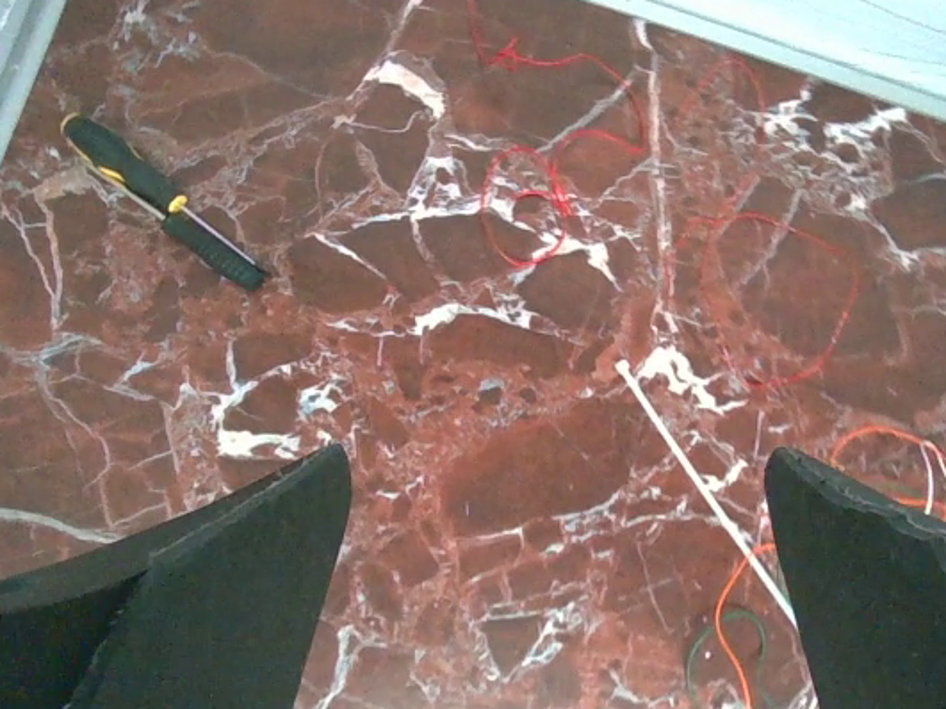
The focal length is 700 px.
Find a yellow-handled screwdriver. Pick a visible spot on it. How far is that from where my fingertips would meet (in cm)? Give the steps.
Where the fingertips would meet: at (530, 458), depth ≈ 15.0 cm
Yellow-handled screwdriver: at (107, 154), depth ≈ 44.7 cm
Forward = object depth - fingertip depth = 44.7 - 15.0 = 29.7 cm
Right of the fingertips ≈ -28.7 cm
Down from the fingertips ≈ -16.1 cm
Straight-line distance = √(forward² + right² + down²) = √(29.7² + (-28.7)² + (-16.1)²) = 44.3 cm
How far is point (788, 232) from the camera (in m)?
0.577
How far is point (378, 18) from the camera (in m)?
0.530
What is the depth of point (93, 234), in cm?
45.6
